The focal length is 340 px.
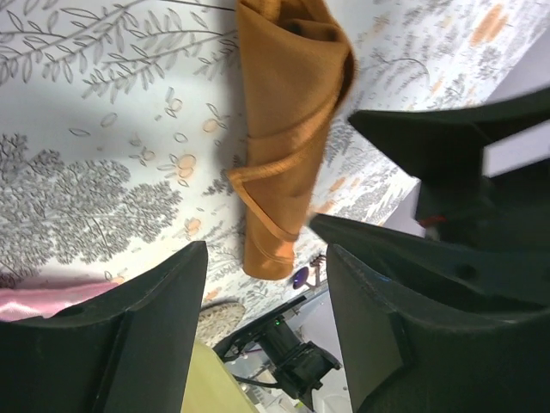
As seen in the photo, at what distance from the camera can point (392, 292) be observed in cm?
8.9

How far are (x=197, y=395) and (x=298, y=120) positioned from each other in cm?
25.1

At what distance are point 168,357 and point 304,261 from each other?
400 mm

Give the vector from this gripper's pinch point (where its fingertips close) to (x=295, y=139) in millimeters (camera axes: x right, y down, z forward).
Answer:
(14, -52, 14)

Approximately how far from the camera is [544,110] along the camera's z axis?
0.185 metres

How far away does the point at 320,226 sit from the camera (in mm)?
187

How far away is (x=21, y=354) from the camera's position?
0.044 metres

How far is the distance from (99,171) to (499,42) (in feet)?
1.495

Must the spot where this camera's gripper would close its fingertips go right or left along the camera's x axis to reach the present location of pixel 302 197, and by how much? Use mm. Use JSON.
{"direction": "right", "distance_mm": 23}

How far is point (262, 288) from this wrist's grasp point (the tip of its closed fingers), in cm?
30.7

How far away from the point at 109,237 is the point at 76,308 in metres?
0.116

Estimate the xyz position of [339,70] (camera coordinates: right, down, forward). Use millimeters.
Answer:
(30, -59, 143)

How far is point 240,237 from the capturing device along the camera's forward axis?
0.963 ft

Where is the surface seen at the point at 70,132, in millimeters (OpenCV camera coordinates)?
(-77, -30, 130)

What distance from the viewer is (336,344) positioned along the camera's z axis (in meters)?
0.882

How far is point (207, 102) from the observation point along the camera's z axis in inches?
6.49

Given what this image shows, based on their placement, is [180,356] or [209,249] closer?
[180,356]

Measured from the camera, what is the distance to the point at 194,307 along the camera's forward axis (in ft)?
0.420

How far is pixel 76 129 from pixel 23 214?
0.045 m

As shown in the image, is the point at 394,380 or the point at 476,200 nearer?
the point at 394,380

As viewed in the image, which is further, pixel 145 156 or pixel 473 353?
pixel 145 156

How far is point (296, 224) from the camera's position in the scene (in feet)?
0.793

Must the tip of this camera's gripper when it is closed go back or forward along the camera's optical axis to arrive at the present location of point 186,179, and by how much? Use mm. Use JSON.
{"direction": "forward", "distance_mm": 45}

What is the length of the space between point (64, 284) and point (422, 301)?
7.30 inches

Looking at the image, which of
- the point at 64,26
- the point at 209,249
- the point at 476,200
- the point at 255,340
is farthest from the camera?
the point at 255,340

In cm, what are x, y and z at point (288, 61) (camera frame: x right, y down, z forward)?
(0.8, -5.9, 13.4)

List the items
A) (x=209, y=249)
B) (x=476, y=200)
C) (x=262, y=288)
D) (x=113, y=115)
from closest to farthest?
1. (x=113, y=115)
2. (x=476, y=200)
3. (x=209, y=249)
4. (x=262, y=288)
